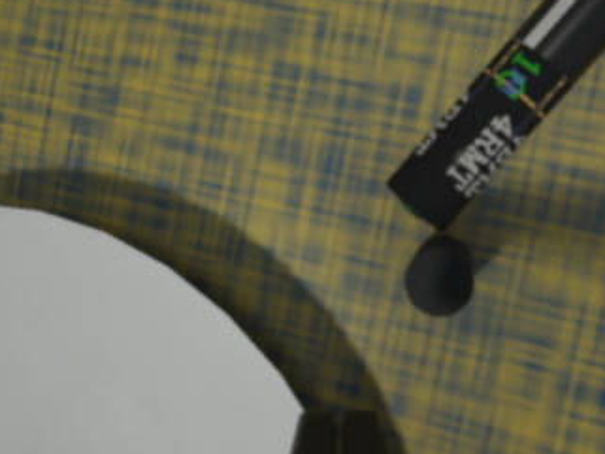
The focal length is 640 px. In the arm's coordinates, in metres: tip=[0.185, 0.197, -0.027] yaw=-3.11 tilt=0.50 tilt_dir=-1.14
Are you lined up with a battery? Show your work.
Battery: pixel (509, 97)
Spot straight below the gripper: (391, 323)
Error right in the image ≈ 0.030 m
Error up in the image ≈ 0.056 m
Image right, in the arm's axes = (cos(yaw), sin(yaw)) = (cos(-3.11), sin(-3.11)) = (-1.000, -0.032)
Image up, in the arm's axes = (-sin(yaw), cos(yaw)) = (0.032, -1.000)
Move = error right × image right + error up × image up = 0.030 × (-1.000, -0.032) + 0.056 × (0.032, -1.000) = (-0.028, -0.057) m
Goal = tip + move = (0.185, 0.197) + (-0.028, -0.057) = (0.157, 0.140) m
Length of the move = √((-0.028)² + (-0.057)²) = 0.064 m
Lined up (within 0.02 m)? 0.064 ≥ 0.02, so no
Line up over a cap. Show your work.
Cap: pixel (440, 277)
Spot straight below the gripper: (391, 323)
Error right in the image ≈ 0.014 m
Error up in the image ≈ 0.017 m
Image right, in the arm's axes = (cos(yaw), sin(yaw)) = (cos(-3.11), sin(-3.11)) = (-1.000, -0.032)
Image up, in the arm's axes = (-sin(yaw), cos(yaw)) = (0.032, -1.000)
Move = error right × image right + error up × image up = 0.014 × (-1.000, -0.032) + 0.017 × (0.032, -1.000) = (-0.013, -0.017) m
Goal = tip + move = (0.185, 0.197) + (-0.013, -0.017) = (0.172, 0.180) m
Length of the move = √((-0.013)² + (-0.017)²) = 0.021 m
Lined up already (within 0.02 m)? 0.021 ≥ 0.02, so no
